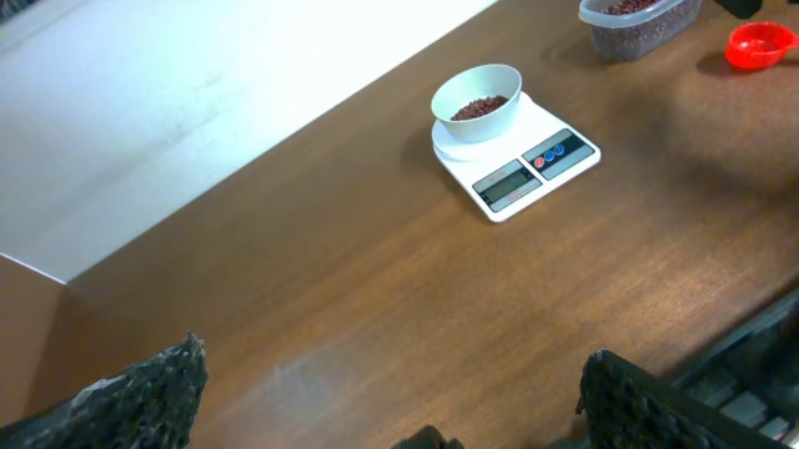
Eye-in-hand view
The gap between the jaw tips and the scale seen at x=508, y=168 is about 17.5 inches.
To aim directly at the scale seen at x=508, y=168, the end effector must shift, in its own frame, down.
